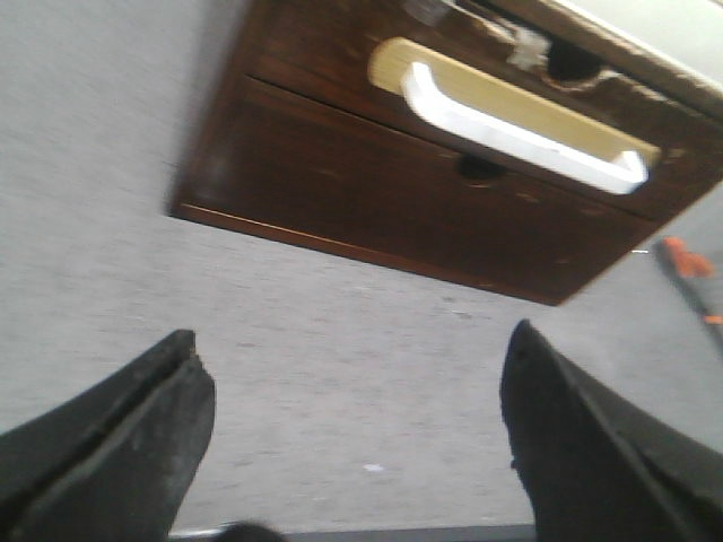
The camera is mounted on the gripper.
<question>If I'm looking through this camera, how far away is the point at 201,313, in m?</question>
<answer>0.321</answer>
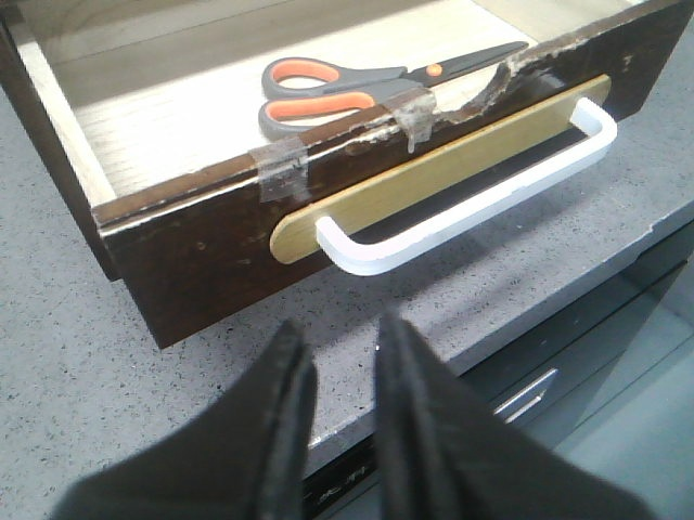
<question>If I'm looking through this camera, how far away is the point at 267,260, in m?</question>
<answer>0.222</answer>
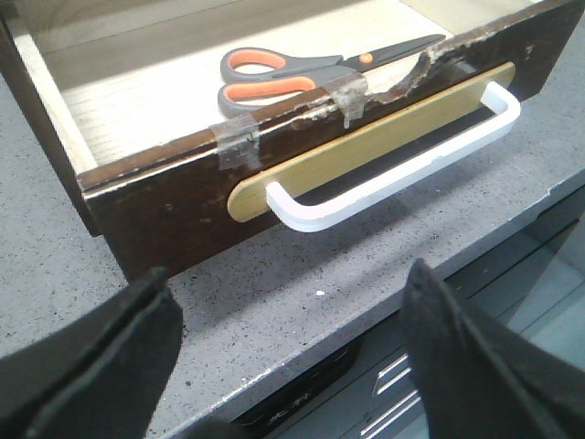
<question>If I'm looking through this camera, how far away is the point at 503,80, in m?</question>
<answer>0.278</answer>
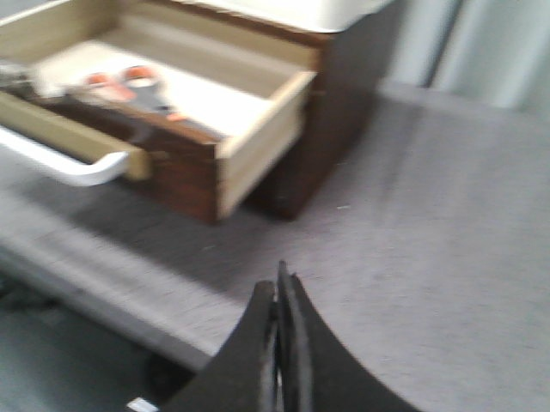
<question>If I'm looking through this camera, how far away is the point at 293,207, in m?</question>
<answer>0.465</answer>
